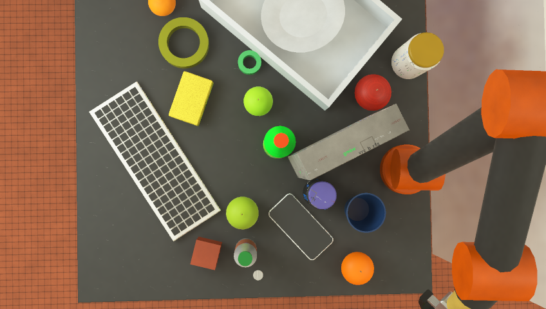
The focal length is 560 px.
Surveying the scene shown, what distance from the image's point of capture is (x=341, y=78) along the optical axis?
1.324 meters

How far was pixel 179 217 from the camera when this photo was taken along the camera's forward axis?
128.9cm

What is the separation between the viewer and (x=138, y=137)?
1.293 metres

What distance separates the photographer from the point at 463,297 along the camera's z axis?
2.785ft

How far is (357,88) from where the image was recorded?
127.4 centimetres

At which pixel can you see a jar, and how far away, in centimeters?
(319, 194), 119.2 centimeters

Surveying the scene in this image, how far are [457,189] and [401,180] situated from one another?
61.3cm

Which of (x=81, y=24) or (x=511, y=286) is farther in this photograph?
(x=81, y=24)

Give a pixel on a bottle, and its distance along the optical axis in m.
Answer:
(279, 142), 1.126 m

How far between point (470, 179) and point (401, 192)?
0.415m

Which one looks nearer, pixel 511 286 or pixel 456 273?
pixel 511 286

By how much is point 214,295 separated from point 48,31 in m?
1.178

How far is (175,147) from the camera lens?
129.6 centimetres

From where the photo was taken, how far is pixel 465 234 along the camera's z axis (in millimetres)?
1658

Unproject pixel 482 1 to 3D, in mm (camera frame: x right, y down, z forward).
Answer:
(564, -411, 1503)

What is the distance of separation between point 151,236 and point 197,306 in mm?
717

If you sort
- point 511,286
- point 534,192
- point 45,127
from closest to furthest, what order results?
1. point 534,192
2. point 511,286
3. point 45,127

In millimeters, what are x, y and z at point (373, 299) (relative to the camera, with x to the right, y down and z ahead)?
(353, 506, 1958)

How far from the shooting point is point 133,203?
1.303 m
